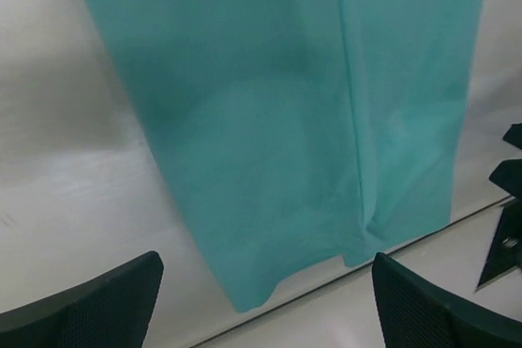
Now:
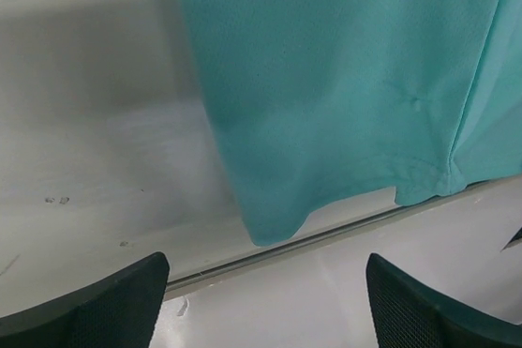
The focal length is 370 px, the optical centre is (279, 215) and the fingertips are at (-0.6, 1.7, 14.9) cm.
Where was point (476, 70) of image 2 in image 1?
[357, 172]
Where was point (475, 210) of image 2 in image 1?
[425, 263]
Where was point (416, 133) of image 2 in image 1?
[340, 215]
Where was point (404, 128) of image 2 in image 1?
[331, 213]
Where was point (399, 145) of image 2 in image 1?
[333, 225]
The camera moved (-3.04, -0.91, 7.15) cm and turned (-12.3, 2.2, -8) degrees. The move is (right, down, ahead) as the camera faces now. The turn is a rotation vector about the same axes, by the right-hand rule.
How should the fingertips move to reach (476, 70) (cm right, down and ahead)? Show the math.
In image 1: (357, 172)
Lens distortion: small
Corrected for the turn = (357, 172) rotated by (12.3, -2.2, 8) degrees = (357, 100)
Shift in x = 357 - 476 = -119 px
Pixels from centre = 357 - 279 = 78 px
Depth = (focal length * move right - pixels from centre * move ahead) / shift = (370 * (-3.04) - 78 * 7.15) / (-119) = (-1124.8 - 557.7) / (-119) = -1682.5 / (-119) = 14.1 cm
Right of the camera = (x - centre x) * depth / focal length = (476 - 279) * 14.1 / 370 = 7.5 cm
Down from the camera = (y - centre y) * depth / focal length = (70 - 215) * 14.1 / 370 = -5.5 cm
From the fingertips = (right, down, depth) - fingertips = (7.5, -5.5, 14.1) - (-0.6, 1.7, 14.9) = (8.1, -7.2, -0.8) cm
If I closed now, would that point be between the fingertips? no
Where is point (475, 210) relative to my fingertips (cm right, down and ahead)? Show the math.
In image 1: (425, 263)
Lens distortion: small
Corrected for the turn = (425, 263) rotated by (12.3, -2.2, 8) degrees = (405, 202)
Shift in x = 405 - 475 = -70 px
Pixels from centre = 405 - 279 = 126 px
Depth = (focal length * move right - pixels from centre * move ahead) / shift = (370 * (-3.04) - 126 * 7.15) / (-70) = (-1124.8 - 900.9) / (-70) = -2025.7 / (-70) = 28.9 cm
Right of the camera: about 15.5 cm
Down from the camera: about -0.4 cm
From the fingertips = (right, down, depth) - fingertips = (15.5, -0.4, 28.9) - (-0.6, 1.7, 14.9) = (16.1, -2.1, 14.0) cm
If I closed now, would that point be between the fingertips? no
